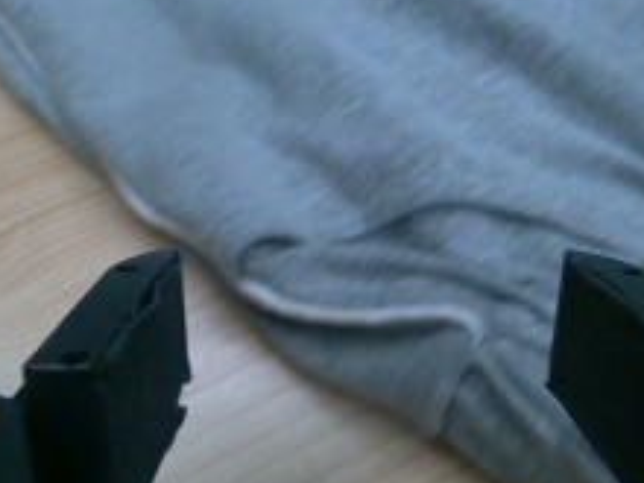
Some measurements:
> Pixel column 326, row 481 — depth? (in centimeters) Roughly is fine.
Roughly 14 centimeters.
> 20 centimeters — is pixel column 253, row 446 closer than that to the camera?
Yes
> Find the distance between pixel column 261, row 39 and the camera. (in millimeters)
Looks like 203 millimeters.
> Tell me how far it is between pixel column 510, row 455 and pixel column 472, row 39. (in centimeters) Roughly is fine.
14 centimeters
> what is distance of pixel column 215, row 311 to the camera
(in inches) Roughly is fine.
The depth is 6 inches.
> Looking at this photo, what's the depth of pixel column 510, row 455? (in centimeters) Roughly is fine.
It's 13 centimeters away.
